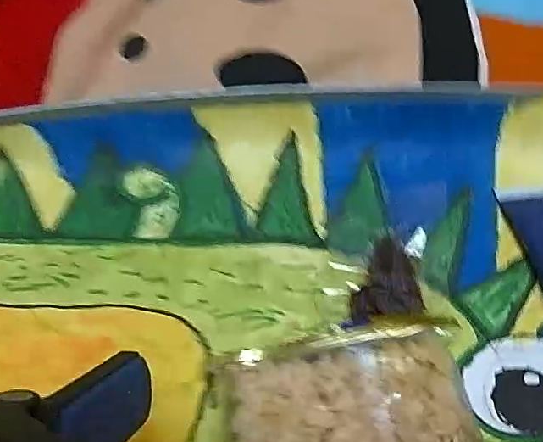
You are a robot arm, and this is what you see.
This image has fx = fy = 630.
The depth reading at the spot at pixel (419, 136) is twenty-nine centimetres.
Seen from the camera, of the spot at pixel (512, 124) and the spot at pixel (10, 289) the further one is the spot at pixel (512, 124).
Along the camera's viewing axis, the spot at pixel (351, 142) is twenty-nine centimetres out.
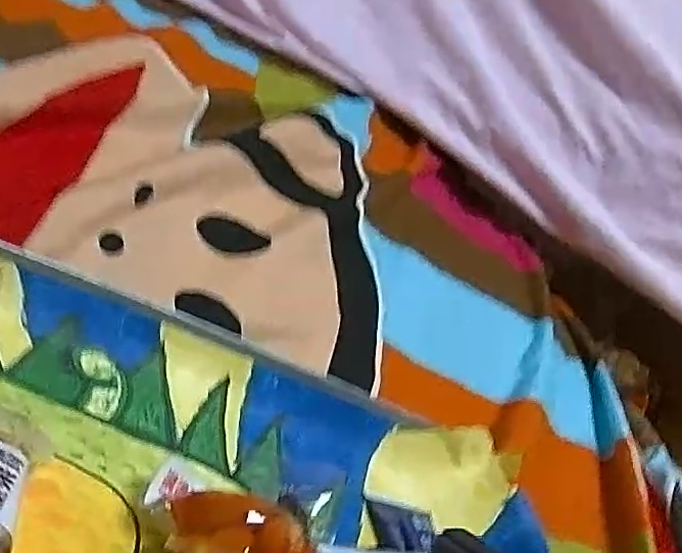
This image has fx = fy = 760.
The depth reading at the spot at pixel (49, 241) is thirty-five centimetres.
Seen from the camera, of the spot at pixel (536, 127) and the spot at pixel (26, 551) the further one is the spot at pixel (536, 127).
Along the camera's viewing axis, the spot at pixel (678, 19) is sixty-five centimetres out.
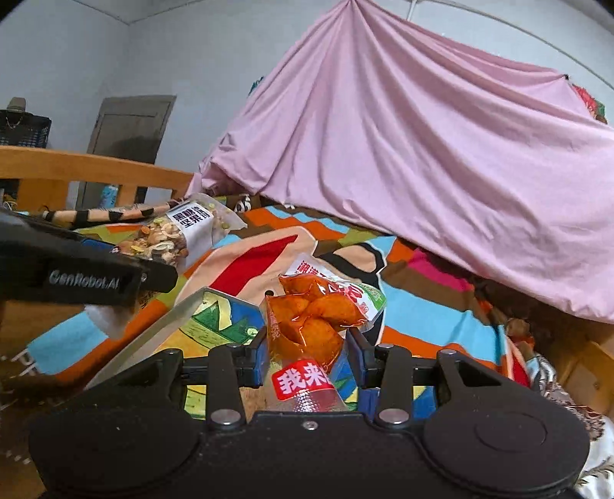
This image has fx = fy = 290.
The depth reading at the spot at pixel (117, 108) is one hundred thirty-six centimetres.
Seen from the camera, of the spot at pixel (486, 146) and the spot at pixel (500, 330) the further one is the spot at pixel (486, 146).
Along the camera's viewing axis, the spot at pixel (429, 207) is fifty-nine centimetres out.
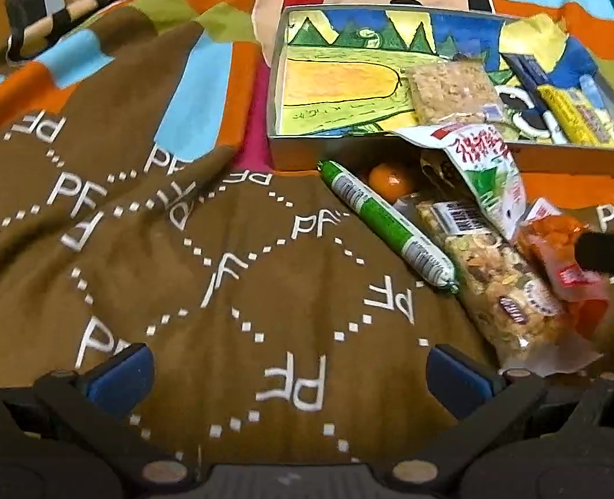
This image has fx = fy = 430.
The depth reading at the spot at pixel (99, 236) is twenty centimetres.
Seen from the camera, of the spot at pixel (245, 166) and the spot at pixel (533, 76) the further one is the spot at pixel (533, 76).
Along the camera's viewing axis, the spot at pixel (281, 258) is twenty-three centimetres out.
